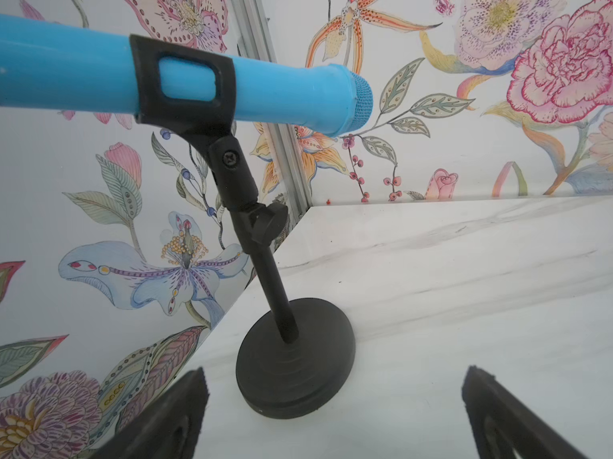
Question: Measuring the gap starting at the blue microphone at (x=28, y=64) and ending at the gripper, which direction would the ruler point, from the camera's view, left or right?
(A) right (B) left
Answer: A

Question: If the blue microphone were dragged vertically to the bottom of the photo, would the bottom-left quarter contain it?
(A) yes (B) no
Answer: A

